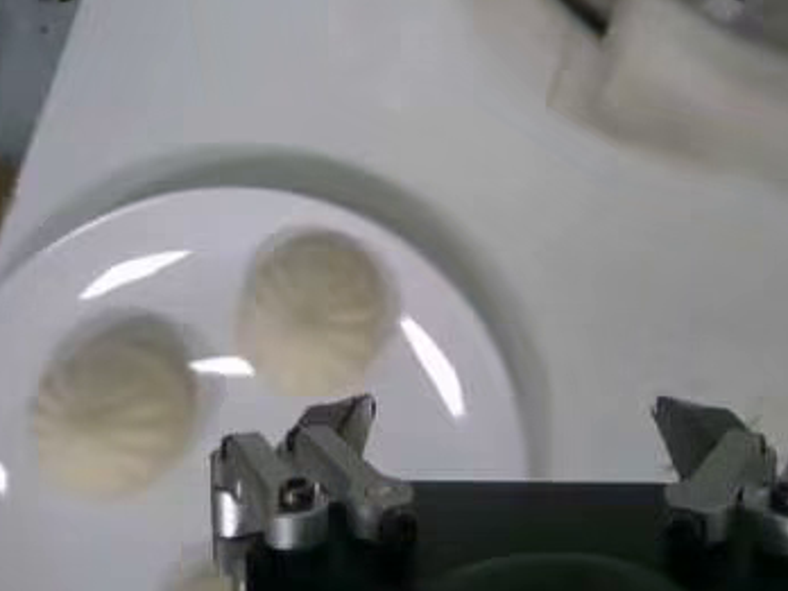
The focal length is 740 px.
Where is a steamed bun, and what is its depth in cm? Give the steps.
Position in the image: (315, 320)
Opposite edges: (276, 388), (350, 238)
Apparent size = √((350 − 276)² + (388 − 238)²) = 167 px
True size ≈ 8.7 cm
Depth = focal length × true size ÷ apparent size = 740 × 8.7 ÷ 167 = 38.6 cm
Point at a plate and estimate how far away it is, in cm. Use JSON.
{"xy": [48, 567], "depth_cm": 40.0}
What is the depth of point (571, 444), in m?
0.441
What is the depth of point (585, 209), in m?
0.442
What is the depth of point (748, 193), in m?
0.453
